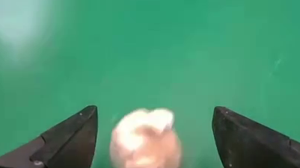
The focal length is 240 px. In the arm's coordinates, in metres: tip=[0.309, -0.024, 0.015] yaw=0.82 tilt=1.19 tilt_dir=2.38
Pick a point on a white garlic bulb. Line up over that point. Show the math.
White garlic bulb: at (146, 151)
Where the gripper would land: (148, 118)
Offset right in the picture ≈ -0.002 m
Offset up in the picture ≈ -0.014 m
Picture right, in the arm's axes = (cos(yaw), sin(yaw)) = (cos(0.82), sin(0.82)) = (0.682, 0.731)
Picture up, in the arm's axes = (-sin(yaw), cos(yaw)) = (-0.731, 0.682)
Move = offset right × picture right + offset up × picture up = -0.002 × (0.682, 0.731) + (-0.014) × (-0.731, 0.682) = (0.009, -0.011) m
Goal = tip + move = (0.309, -0.024) + (0.009, -0.011) = (0.318, -0.035) m
Length of the move = √(0.009² + (-0.011)²) = 0.014 m
Lined up before moving (within 0.02 m)? 0.014 < 0.02, so yes
